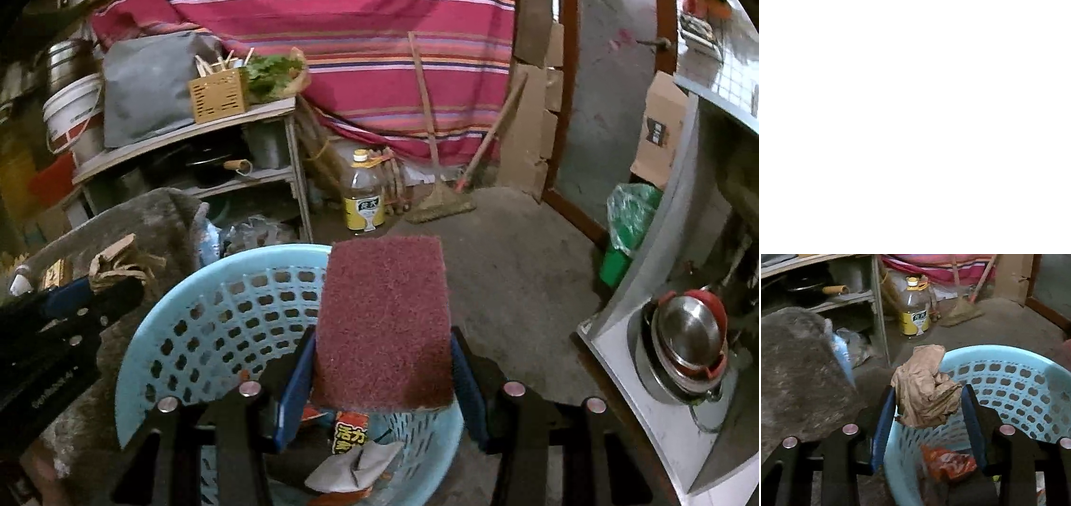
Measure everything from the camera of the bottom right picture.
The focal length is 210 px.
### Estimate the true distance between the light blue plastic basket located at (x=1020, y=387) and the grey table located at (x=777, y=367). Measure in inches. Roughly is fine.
14 in

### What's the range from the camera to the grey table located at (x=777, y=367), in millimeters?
241 mm

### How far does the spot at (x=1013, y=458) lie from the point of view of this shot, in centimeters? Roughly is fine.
6 cm

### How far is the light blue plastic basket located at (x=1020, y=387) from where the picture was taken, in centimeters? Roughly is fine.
28 cm

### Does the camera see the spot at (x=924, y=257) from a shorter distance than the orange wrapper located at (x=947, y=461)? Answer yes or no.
no

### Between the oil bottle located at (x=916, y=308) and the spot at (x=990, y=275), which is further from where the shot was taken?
the spot at (x=990, y=275)

